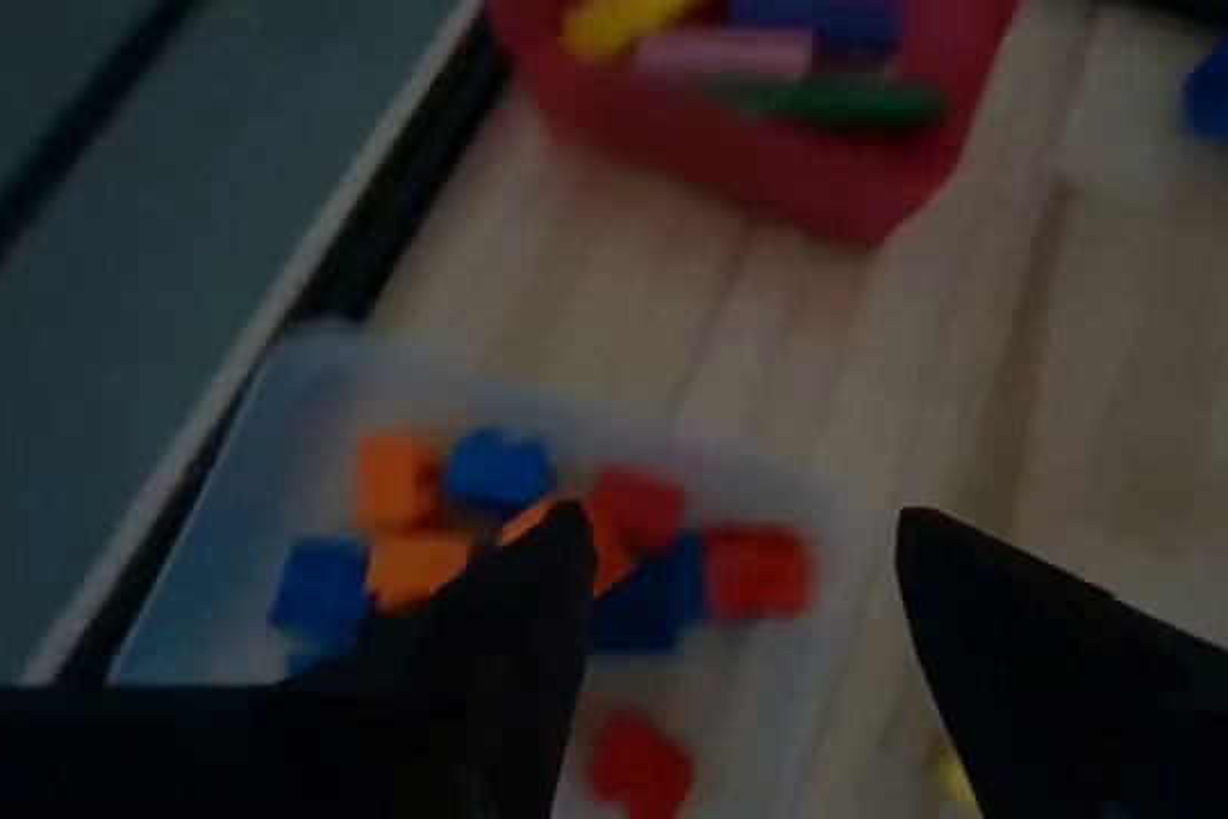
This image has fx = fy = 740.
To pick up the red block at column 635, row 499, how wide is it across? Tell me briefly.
Best guess: 2.2cm.
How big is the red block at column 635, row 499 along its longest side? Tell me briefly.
3.2cm end to end.
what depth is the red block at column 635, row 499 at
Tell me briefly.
Close to 24.7cm.
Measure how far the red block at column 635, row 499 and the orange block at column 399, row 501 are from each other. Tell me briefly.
About 7.8cm, straight-line.
